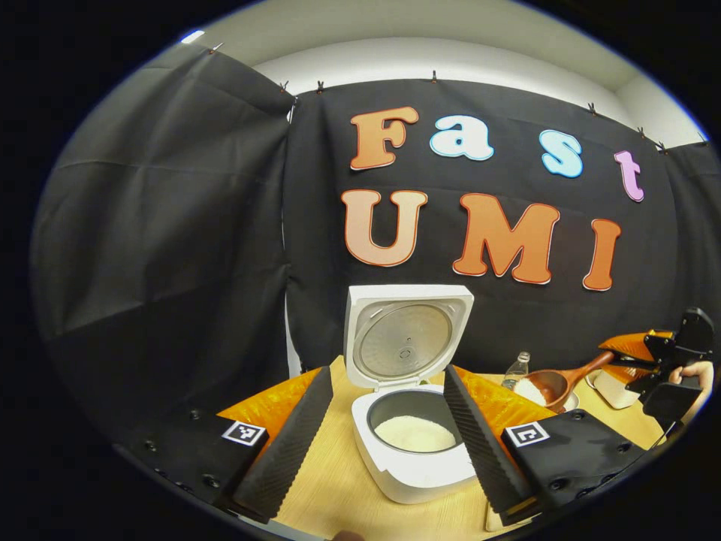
point x=227, y=172 distance from viewpoint: 655 millimetres
dist point x=583, y=227 to point x=556, y=238: 142 millimetres
measured depth of point x=386, y=158: 774 millimetres
measured depth of point x=459, y=129: 673 millimetres
range to point x=410, y=451: 254 millimetres
